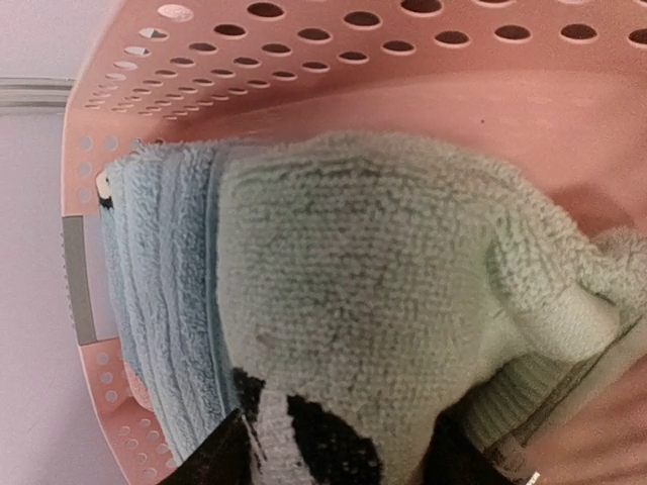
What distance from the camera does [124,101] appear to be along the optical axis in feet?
0.43

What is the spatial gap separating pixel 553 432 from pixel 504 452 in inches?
0.62

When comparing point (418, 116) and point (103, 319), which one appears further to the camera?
point (103, 319)

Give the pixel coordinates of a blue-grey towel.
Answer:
[162,303]

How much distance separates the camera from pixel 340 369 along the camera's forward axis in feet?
0.20

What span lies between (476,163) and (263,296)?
0.05 meters

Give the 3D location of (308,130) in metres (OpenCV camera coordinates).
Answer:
(-0.009, -0.048, 0.128)

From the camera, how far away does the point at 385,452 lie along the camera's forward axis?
60 millimetres

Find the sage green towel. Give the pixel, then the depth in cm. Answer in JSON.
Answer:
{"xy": [384, 293], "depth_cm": 5.9}

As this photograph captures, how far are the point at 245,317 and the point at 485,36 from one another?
0.09m

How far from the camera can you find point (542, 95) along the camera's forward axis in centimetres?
7.4

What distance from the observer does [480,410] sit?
7.7cm

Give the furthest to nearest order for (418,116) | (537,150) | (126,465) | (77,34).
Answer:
(77,34) → (126,465) → (418,116) → (537,150)

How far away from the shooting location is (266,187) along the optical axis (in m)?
0.06

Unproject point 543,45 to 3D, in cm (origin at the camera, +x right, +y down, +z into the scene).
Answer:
(5.1, -5.0, 6.1)

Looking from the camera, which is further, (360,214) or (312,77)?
(312,77)

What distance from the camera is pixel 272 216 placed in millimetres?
62

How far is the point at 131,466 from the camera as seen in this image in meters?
0.15

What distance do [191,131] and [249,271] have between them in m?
0.15
